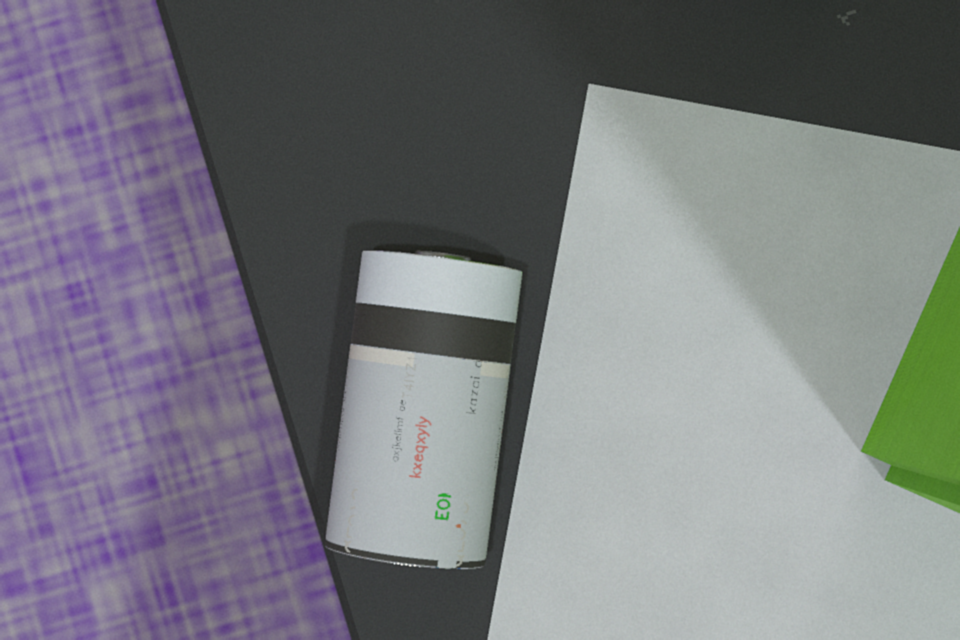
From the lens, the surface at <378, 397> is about 39 cm away.
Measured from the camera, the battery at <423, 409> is 39 cm away.
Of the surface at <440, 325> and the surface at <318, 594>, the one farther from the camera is the surface at <318, 594>.
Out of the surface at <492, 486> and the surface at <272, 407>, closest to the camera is the surface at <492, 486>.
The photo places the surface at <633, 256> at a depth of 42 cm.
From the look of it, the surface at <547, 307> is 42 cm from the camera.
